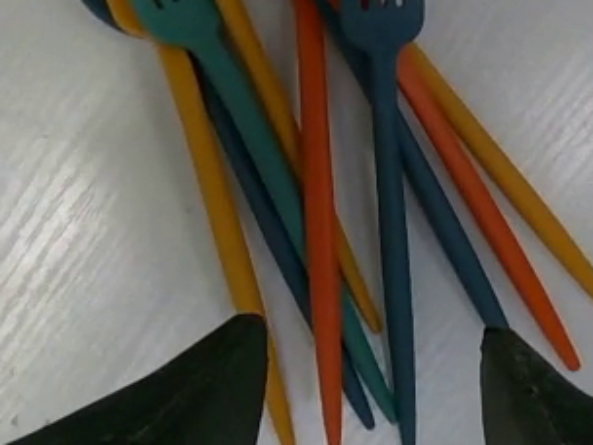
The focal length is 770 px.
Question: Range to the point at (84,303), in millimetres?
Answer: 228

Question: Can you tell how far the point at (77,45) is from the camera, in millimetres?
Answer: 217

Question: So is the point at (190,254) further from the camera than 120 mm, would you say? Answer yes or no.
Answer: yes

Question: The point at (77,45) from the point at (361,96), distance, in millimetres?
Answer: 80

Question: Find the distance between the point at (283,416) and the camera. In millimetres, please.
Answer: 239

Question: Find the distance between the point at (451,340) and the camera. In millimetres, please.
Answer: 246

Question: So how far away from us is the point at (326,155) in this picture, in millimetres?
Answer: 217

